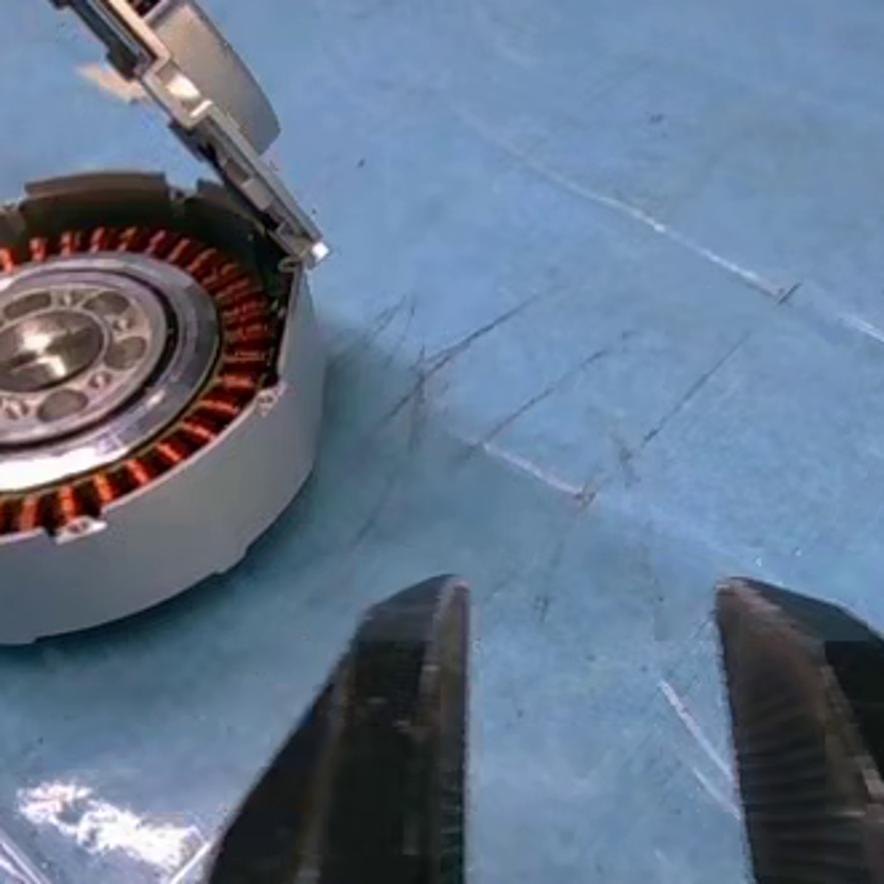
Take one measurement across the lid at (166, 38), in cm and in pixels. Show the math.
True size ~ 1.4 cm
Endpoints: (125, 76), (198, 10)
Apparent size = sqrt((198 - 125)**2 + (76 - 10)**2) = 98 px
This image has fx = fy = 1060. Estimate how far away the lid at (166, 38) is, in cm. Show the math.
Depth = focal length * true size / apparent size = 1060 * 1.4 / 98 = 15.1 cm
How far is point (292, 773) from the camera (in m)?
0.072
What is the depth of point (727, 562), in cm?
17.4
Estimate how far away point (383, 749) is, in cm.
7.2
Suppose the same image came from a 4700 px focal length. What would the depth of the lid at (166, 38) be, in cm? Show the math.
Depth = focal length * true size / apparent size = 4700 * 1.4 / 98 = 67.1 cm
